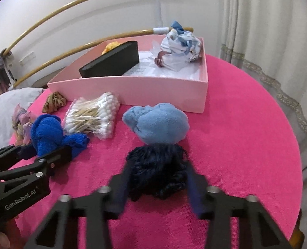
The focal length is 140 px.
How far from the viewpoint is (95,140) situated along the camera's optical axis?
0.152m

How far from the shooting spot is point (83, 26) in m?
0.979

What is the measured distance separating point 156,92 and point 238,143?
4.34 inches

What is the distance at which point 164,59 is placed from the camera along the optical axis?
0.745 feet

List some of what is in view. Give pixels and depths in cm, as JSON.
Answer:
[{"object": "light blue soft ball", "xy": [159, 124], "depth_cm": 11.3}, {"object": "dark navy yarn ball", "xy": [159, 171], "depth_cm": 9.5}]

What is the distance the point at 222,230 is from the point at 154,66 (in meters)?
0.270

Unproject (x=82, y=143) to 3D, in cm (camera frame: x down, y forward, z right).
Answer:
(2.0, 13.6, -7.9)

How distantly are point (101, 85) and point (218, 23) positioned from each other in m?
1.649

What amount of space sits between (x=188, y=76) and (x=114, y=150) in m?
0.169

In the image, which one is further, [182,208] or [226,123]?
[226,123]

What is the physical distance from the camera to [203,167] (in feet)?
0.380

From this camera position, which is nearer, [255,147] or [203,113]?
[255,147]

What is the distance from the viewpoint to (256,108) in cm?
15.9

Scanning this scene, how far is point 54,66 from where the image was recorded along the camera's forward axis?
120.3 cm

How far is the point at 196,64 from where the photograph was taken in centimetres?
25.2

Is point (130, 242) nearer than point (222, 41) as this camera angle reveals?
Yes

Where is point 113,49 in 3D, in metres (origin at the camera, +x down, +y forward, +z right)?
(-0.144, 0.224, -0.076)

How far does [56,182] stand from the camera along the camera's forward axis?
0.117 meters
